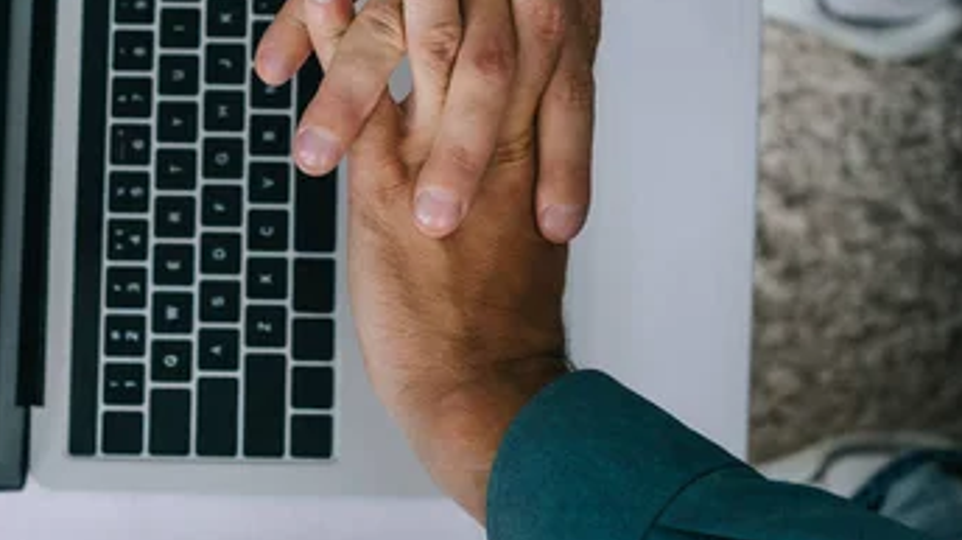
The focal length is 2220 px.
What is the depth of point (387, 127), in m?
0.86
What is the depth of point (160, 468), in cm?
88.6
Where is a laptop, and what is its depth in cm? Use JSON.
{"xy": [85, 107], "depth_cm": 89.7}
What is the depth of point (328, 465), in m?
0.89
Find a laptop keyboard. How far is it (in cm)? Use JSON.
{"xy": [199, 124], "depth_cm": 89.8}
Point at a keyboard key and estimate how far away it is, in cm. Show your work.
Location: (264, 407)
Edges: (264, 353), (264, 457)
Size in pixels = 457 − 353 = 104 px
True size ≈ 4.1 cm
Distance = focal length × true size / size in pixels = 2220 × 4.1 / 104 = 87.5 cm
